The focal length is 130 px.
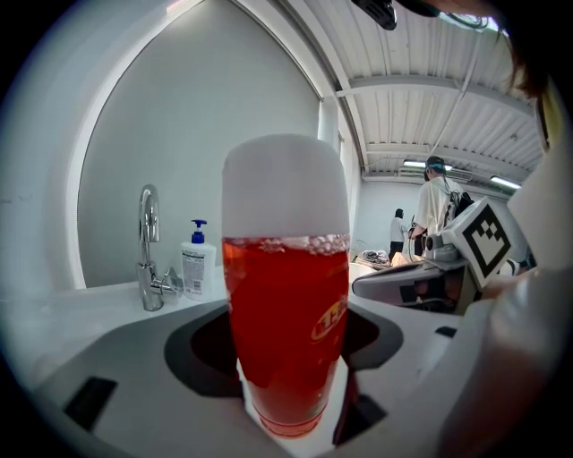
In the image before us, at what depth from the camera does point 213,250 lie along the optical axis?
11.92 inches

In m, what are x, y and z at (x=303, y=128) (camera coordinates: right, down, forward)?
(0.146, -0.859, 0.985)

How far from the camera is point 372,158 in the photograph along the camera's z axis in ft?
9.125

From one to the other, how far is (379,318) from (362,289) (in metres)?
0.096

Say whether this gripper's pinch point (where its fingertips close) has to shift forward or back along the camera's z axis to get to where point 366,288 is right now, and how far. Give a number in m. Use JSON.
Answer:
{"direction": "forward", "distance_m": 0.027}

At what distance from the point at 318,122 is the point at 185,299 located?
172.8 cm

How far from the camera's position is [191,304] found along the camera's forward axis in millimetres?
267

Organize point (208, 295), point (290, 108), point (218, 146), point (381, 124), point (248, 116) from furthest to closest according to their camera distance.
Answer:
point (381, 124)
point (290, 108)
point (248, 116)
point (218, 146)
point (208, 295)

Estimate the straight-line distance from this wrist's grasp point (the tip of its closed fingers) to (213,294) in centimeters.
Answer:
32.6

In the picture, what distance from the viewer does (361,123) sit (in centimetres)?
171.8

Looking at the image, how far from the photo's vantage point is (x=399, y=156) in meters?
2.351

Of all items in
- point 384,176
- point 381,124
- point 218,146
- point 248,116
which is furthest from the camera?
point 384,176

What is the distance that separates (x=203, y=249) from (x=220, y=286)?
0.162 m

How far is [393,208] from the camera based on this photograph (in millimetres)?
3232

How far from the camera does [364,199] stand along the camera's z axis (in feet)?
11.485

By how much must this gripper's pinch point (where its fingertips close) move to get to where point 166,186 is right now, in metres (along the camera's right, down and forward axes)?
(-0.399, -0.194, 0.235)

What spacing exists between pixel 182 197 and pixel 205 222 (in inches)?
8.31

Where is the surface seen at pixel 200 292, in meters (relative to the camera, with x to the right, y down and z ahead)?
(-0.211, 0.153, 0.280)

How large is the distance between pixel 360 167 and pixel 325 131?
2468 mm

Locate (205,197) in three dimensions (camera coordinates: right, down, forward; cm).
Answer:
(-31.2, -12.4, 46.7)

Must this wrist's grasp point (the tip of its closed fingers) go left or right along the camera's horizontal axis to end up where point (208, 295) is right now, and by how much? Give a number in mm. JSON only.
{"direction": "left", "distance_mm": 207}

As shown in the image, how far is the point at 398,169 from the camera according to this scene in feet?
9.663

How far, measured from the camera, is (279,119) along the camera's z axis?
2.399 ft

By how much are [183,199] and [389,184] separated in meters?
4.534

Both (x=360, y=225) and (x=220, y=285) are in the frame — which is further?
(x=360, y=225)

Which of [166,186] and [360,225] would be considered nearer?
[166,186]
